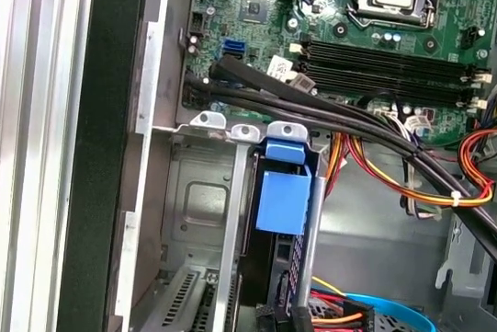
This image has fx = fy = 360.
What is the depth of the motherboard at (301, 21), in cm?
29.6
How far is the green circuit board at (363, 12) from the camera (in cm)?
29.4
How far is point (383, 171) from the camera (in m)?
0.32
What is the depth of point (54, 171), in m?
0.31
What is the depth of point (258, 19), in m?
0.29
